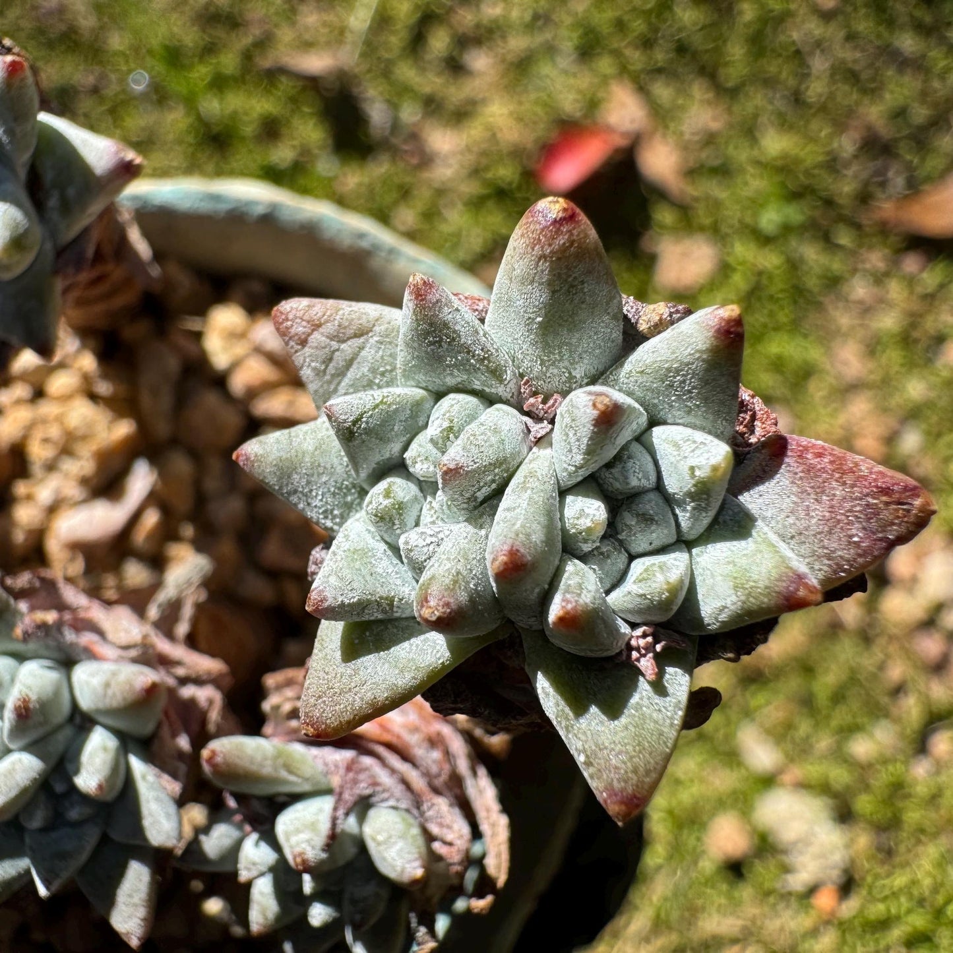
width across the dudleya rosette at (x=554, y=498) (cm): 5.0
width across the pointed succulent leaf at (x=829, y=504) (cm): 0.9
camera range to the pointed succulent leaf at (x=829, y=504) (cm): 10.8
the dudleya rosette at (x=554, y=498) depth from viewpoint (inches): 4.2
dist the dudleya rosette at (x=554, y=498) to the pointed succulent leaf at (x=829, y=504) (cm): 2.0
